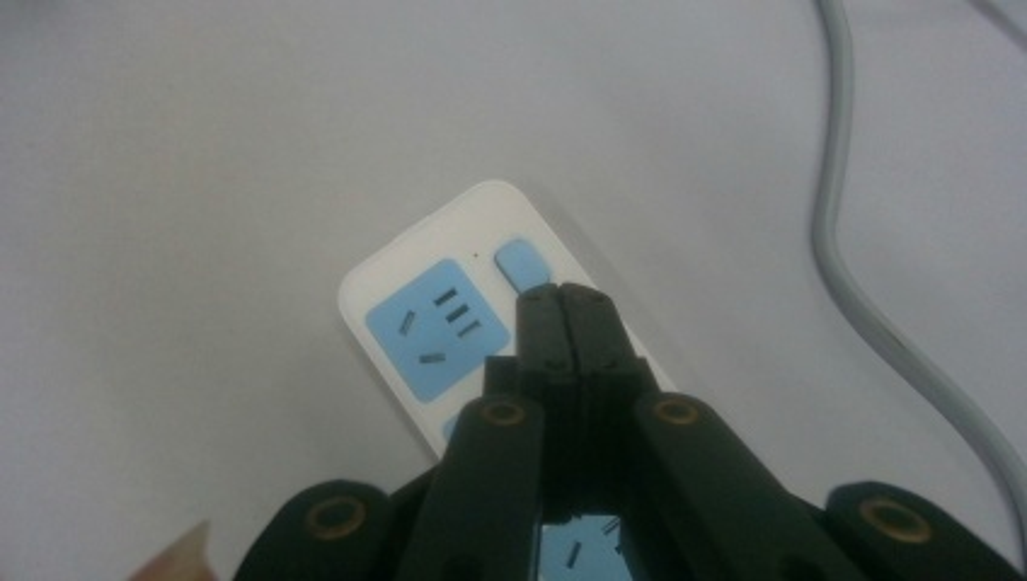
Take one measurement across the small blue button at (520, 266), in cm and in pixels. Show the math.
Physical size ≈ 1.2 cm
Edge pixels: (507, 277), (538, 253)
Apparent size = sqrt((538 - 507)^2 + (277 - 253)^2) = 39 px
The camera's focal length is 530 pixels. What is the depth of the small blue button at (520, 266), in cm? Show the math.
Depth = focal length * physical size / apparent size = 530 * 1.2 / 39 = 16.3 cm
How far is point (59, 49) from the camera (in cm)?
21.0
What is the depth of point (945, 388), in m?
0.19
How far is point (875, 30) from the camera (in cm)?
21.8
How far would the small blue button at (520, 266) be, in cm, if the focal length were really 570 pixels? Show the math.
Depth = focal length * physical size / apparent size = 570 * 1.2 / 39 = 17.5 cm
